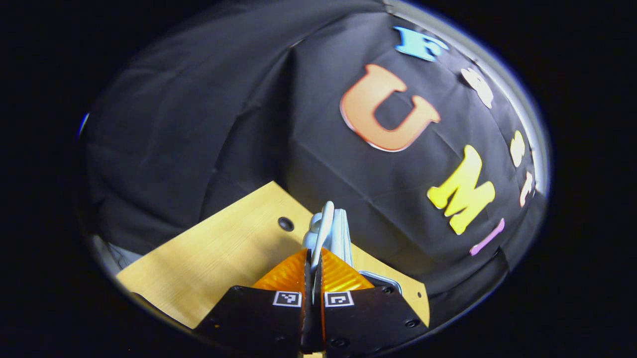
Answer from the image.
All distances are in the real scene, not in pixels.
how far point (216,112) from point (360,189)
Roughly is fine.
approx 56 centimetres

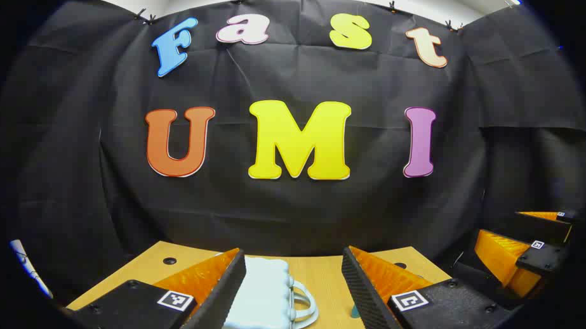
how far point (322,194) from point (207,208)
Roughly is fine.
approx 40 centimetres

